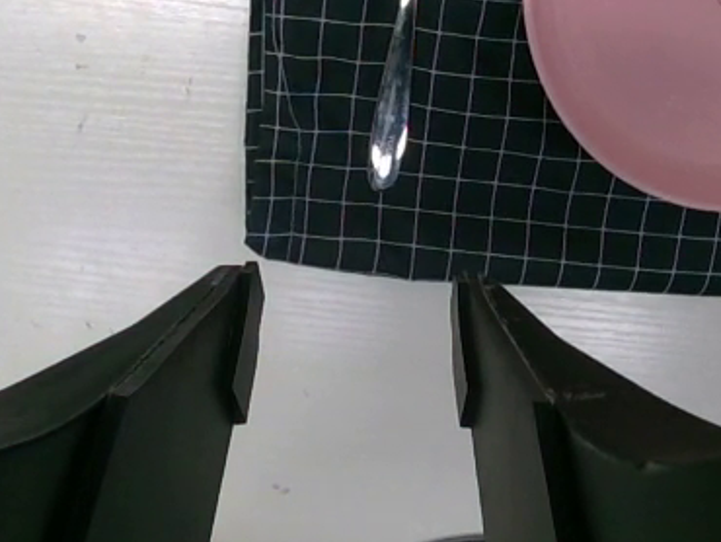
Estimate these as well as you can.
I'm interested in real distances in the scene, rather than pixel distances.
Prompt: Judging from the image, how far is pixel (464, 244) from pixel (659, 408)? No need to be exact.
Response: 10 inches

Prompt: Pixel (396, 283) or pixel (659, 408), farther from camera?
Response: Pixel (396, 283)

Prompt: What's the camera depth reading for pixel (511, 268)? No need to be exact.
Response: 14 inches

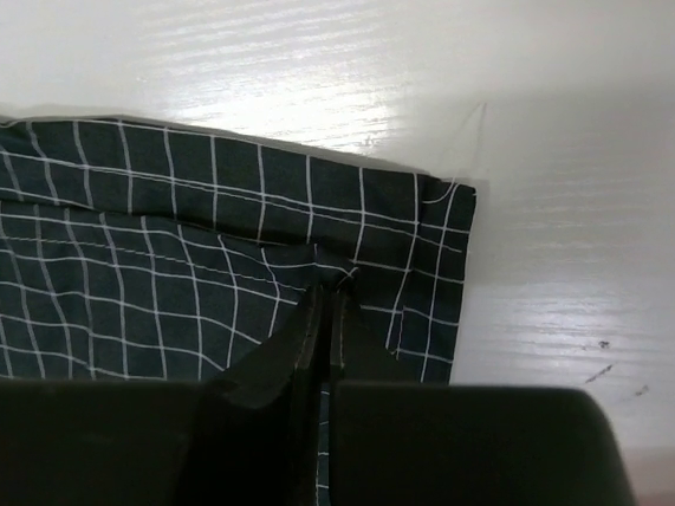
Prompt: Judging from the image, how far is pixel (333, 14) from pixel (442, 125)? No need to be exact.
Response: 2 inches

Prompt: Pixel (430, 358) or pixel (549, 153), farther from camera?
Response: Pixel (430, 358)

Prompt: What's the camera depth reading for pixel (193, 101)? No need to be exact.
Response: 6 inches

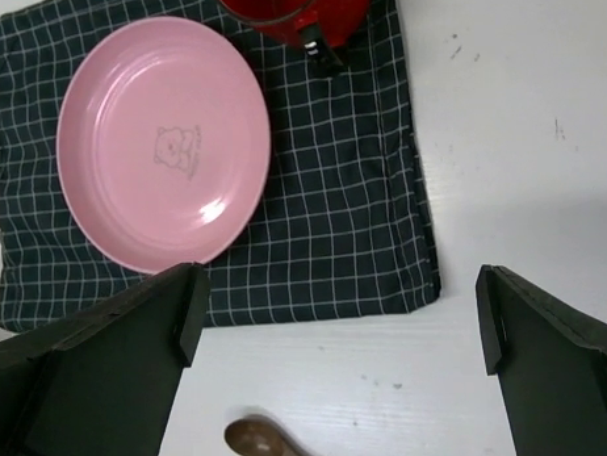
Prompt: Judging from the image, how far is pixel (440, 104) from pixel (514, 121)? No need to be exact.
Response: 2 inches

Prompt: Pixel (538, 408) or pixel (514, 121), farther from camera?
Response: Pixel (514, 121)

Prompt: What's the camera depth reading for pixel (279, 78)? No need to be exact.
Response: 15 inches

